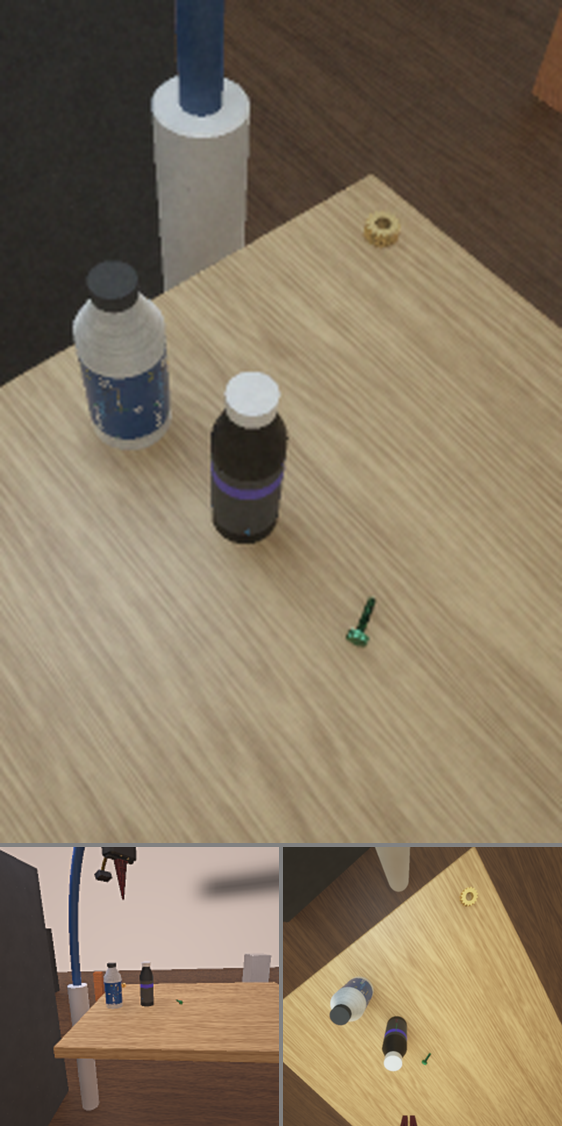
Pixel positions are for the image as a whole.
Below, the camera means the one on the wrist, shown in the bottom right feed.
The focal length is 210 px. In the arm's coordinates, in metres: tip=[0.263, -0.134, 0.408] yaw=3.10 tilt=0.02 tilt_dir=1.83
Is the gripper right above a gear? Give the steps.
Gear: pixel (472, 894)
Going straight down, the gripper lands at: (407, 975)
Error right in the picture ≈ 0.119 m
Error up in the picture ≈ 0.148 m
Picture right, in the arm's axes = (cos(yaw), sin(yaw)) = (cos(3.10), sin(3.10)) = (-0.999, 0.042)
Picture up, in the arm's axes = (-sin(yaw), cos(yaw)) = (-0.042, -0.999)
Move = error right × picture right + error up × picture up = 0.119 × (-0.999, 0.042) + 0.148 × (-0.042, -0.999) = (-0.125, -0.143) m
Goal = tip + move = (0.263, -0.134) + (-0.125, -0.143) = (0.138, -0.277) m
Length of the move = √((-0.125)² + (-0.143)²) = 0.190 m
Lined up (within 0.02 m)? 0.190 ≥ 0.02, so no
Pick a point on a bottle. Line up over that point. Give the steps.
Bottle: pixel (351, 1000)
Going straight down, the gripper lands at: (407, 975)
Error right in the picture ≈ -0.089 m
Error up in the picture ≈ -0.014 m
Picture right, in the arm's axes = (cos(yaw), sin(yaw)) = (cos(3.10), sin(3.10)) = (-0.999, 0.042)
Picture up, in the arm's axes = (-sin(yaw), cos(yaw)) = (-0.042, -0.999)
Move = error right × picture right + error up × picture up = -0.089 × (-0.999, 0.042) + (-0.014) × (-0.042, -0.999) = (0.089, 0.010) m
Goal = tip + move = (0.263, -0.134) + (0.089, 0.010) = (0.352, -0.124) m
Length of the move = √(0.089² + 0.010²) = 0.090 m
Already lined up (within 0.02 m)? 0.090 ≥ 0.02, so no
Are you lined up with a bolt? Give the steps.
Bolt: pixel (425, 1061)
Going straight down, the gripper lands at: (407, 975)
Error right in the picture ≈ 0.044 m
Error up in the picture ≈ -0.205 m
Picture right, in the arm's axes = (cos(yaw), sin(yaw)) = (cos(3.10), sin(3.10)) = (-0.999, 0.042)
Picture up, in the arm's axes = (-sin(yaw), cos(yaw)) = (-0.042, -0.999)
Move = error right × picture right + error up × picture up = 0.044 × (-0.999, 0.042) + (-0.205) × (-0.042, -0.999) = (-0.035, 0.207) m
Goal = tip + move = (0.263, -0.134) + (-0.035, 0.207) = (0.228, 0.073) m
Length of the move = √((-0.035)² + 0.207²) = 0.210 m
Lined up (within 0.02 m)? 0.210 ≥ 0.02, so no
